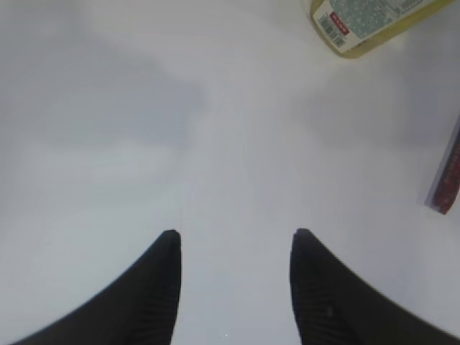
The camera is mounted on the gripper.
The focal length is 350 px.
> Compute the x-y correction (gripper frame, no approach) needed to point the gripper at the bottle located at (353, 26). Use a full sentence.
The gripper should go 7.5 centimeters to the right and 7.1 centimeters up.
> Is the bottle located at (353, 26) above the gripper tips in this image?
Yes.
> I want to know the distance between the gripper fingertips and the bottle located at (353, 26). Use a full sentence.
The bottle located at (353, 26) sits 17.3 centimeters from the gripper's fingertips.
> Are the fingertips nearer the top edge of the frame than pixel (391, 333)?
Yes.
